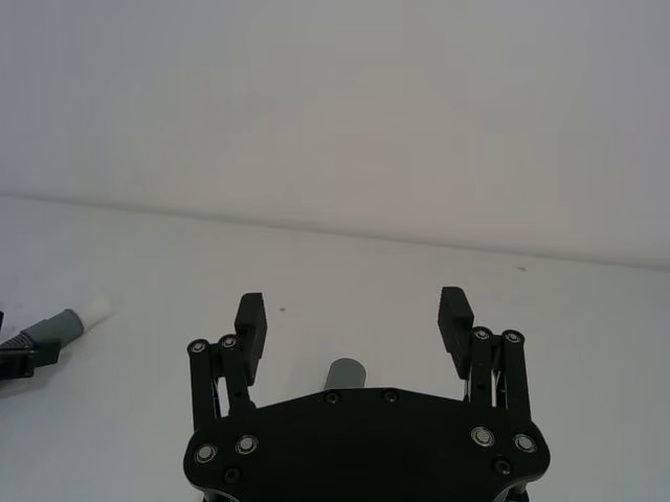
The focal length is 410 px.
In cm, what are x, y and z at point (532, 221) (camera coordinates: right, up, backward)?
(21.8, 3.3, -45.8)

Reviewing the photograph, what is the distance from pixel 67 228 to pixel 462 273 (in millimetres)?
465

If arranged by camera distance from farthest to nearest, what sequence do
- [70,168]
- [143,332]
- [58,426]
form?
1. [70,168]
2. [143,332]
3. [58,426]

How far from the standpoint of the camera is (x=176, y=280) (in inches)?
16.27

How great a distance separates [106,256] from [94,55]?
22.3 centimetres

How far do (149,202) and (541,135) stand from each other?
0.475m

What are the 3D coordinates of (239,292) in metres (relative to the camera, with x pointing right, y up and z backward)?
(-0.095, -0.040, -0.400)

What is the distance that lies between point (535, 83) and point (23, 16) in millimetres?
535

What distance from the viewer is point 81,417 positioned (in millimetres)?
281

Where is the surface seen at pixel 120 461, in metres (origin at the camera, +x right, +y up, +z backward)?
(-0.137, -0.133, -0.257)

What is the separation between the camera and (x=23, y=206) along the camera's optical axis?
1.753 feet

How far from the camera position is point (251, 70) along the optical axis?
427 millimetres

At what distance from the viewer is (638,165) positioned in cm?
40.6

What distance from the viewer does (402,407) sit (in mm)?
112

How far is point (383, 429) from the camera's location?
106 mm

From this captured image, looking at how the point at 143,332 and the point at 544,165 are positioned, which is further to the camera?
the point at 544,165

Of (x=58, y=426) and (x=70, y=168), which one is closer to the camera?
(x=58, y=426)

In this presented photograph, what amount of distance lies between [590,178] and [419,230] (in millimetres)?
185

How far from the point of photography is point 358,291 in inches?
16.04

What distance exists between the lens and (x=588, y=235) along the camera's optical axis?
0.453m

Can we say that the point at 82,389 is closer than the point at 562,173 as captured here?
Yes

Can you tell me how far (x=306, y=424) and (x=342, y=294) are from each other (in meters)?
0.295

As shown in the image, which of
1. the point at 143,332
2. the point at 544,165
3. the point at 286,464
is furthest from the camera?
the point at 544,165
